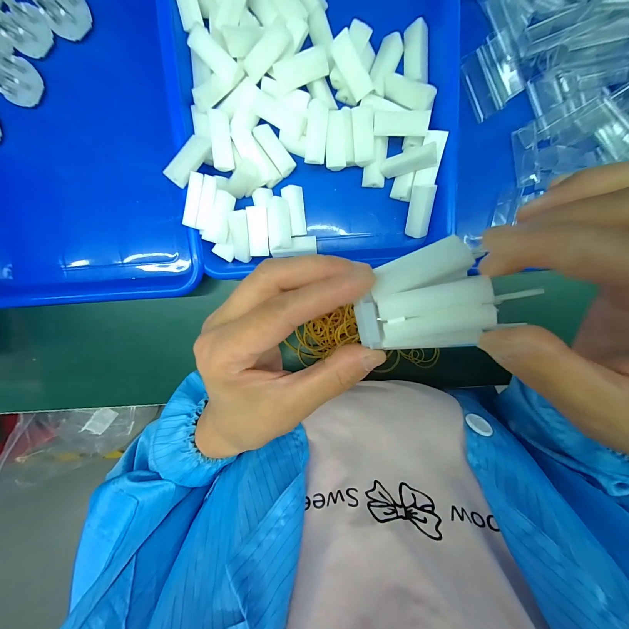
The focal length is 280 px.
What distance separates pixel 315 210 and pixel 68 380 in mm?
371

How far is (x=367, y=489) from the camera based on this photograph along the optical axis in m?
0.183

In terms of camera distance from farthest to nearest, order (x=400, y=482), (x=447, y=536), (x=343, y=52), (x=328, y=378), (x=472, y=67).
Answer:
(x=472, y=67) → (x=343, y=52) → (x=400, y=482) → (x=447, y=536) → (x=328, y=378)

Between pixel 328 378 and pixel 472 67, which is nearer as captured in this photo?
pixel 328 378

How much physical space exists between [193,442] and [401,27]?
1.256 ft

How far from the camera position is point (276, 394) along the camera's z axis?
142mm

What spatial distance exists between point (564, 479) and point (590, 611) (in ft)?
0.382

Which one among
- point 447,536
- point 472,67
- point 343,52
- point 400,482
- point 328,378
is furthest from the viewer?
point 472,67

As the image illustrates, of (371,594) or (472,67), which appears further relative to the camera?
(472,67)

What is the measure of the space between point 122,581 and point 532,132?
0.464m

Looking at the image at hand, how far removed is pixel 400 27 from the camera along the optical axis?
0.797ft

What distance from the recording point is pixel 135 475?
22.8 centimetres

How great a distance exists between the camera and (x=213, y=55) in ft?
0.772

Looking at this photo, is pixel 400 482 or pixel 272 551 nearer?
pixel 272 551

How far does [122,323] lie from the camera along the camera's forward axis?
1.293ft

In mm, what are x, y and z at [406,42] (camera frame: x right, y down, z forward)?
(83, -244, 247)

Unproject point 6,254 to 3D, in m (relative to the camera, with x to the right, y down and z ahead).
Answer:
(-0.335, -0.065, 0.300)

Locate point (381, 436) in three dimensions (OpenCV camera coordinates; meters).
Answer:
(0.052, 0.095, 0.214)

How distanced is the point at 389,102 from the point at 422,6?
0.073 m

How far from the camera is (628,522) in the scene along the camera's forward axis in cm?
18.2

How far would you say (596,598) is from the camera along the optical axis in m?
0.125

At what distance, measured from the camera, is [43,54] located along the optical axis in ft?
0.837

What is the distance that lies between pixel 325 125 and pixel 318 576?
0.320 m
